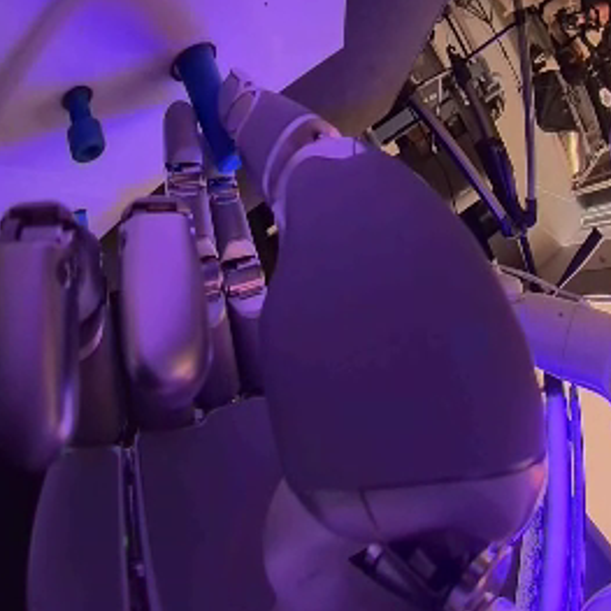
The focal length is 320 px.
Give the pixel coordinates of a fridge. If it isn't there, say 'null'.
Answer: null
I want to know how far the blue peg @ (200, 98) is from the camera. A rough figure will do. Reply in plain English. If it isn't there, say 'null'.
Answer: In camera coordinates, the blue peg @ (200, 98) has a depth of 106 mm.
